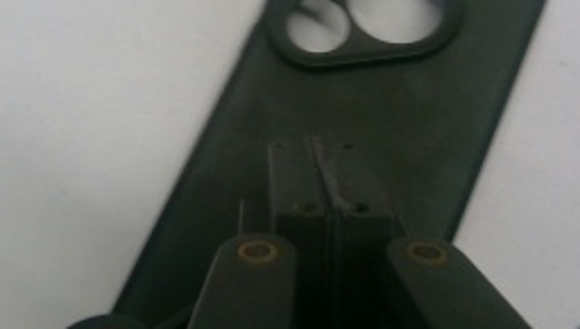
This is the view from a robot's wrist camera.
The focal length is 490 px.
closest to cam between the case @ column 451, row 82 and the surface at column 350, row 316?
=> Looks like the surface at column 350, row 316.
